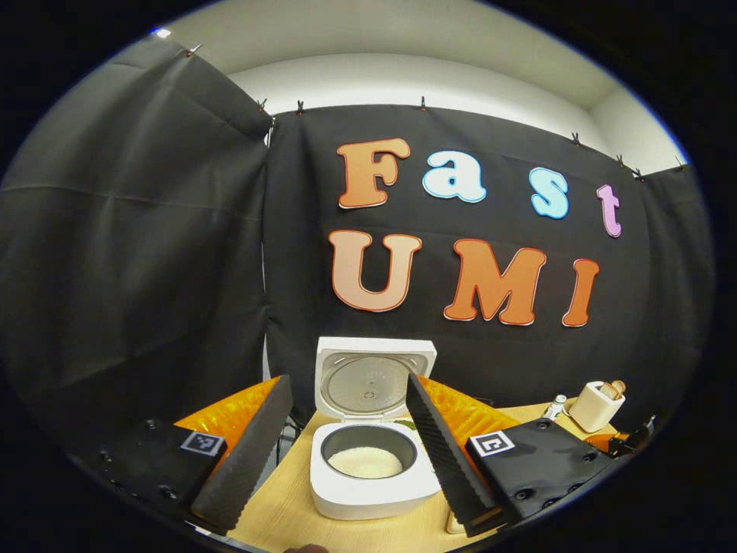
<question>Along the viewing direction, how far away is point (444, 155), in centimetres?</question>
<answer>79 cm.</answer>
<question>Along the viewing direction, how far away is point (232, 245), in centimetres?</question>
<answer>74 cm.</answer>
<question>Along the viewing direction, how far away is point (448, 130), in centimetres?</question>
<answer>78 cm.</answer>
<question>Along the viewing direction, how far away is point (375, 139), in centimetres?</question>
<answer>84 cm.</answer>
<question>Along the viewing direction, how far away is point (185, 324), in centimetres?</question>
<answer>53 cm.</answer>
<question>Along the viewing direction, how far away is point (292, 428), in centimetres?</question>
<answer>105 cm.</answer>
